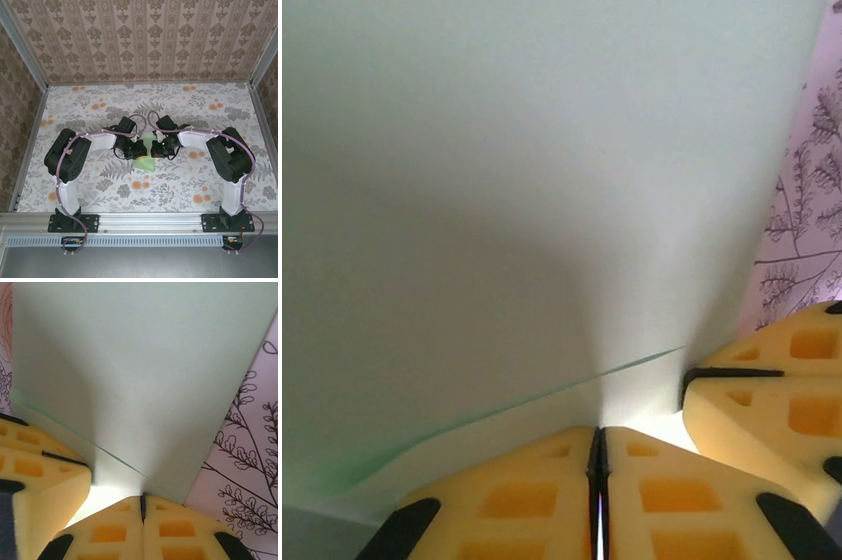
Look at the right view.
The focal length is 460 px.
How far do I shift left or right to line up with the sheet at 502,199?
left: 13mm
